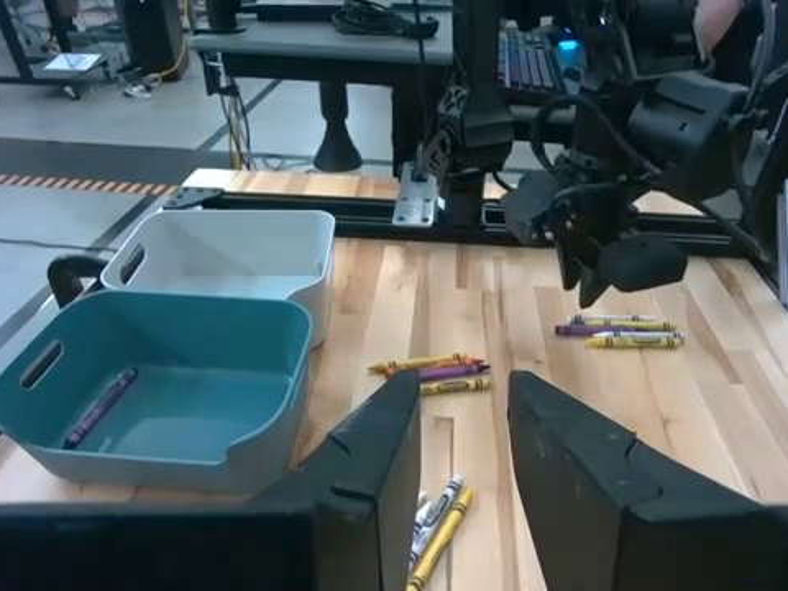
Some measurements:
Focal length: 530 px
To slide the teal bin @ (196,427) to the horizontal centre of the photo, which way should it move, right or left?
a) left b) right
b) right
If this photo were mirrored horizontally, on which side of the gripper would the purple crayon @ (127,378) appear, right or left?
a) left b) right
b) right
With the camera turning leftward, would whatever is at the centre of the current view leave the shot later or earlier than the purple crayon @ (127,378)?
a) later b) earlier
b) earlier
